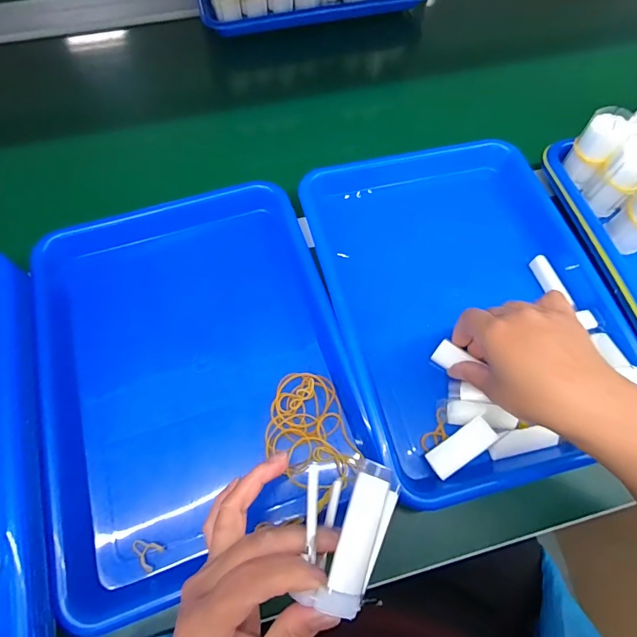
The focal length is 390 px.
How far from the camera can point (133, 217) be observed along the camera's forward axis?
39.0cm

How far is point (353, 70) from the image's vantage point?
0.64 meters

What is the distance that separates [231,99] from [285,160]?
0.14 meters

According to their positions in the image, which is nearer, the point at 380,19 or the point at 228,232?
the point at 228,232

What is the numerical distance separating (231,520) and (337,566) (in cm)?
6.9

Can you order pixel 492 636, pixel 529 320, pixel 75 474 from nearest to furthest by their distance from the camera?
pixel 529 320 → pixel 75 474 → pixel 492 636

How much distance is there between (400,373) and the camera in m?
0.35

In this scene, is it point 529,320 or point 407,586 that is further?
point 407,586

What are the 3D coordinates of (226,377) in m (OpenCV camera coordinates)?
(-0.086, 0.055, 0.357)

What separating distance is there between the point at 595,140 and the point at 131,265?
0.47 meters

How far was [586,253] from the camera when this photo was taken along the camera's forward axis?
37.5 cm

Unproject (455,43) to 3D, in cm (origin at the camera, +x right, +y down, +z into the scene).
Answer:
(25.1, -50.5, 71.2)

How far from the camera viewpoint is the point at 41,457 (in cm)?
28.3

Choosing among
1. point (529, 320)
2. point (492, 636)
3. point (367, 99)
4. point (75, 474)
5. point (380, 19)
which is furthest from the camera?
point (367, 99)

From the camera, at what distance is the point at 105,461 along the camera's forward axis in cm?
30.7

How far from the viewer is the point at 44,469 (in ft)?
0.92

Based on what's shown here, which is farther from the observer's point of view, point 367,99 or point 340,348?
point 367,99

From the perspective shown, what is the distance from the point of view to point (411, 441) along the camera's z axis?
317 millimetres

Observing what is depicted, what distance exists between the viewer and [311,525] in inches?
8.16

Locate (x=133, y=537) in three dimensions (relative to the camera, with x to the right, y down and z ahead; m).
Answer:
(-0.140, 0.165, 0.288)

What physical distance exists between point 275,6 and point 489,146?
0.36 m

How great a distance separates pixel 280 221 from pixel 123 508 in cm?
28.4

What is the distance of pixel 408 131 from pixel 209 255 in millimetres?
499
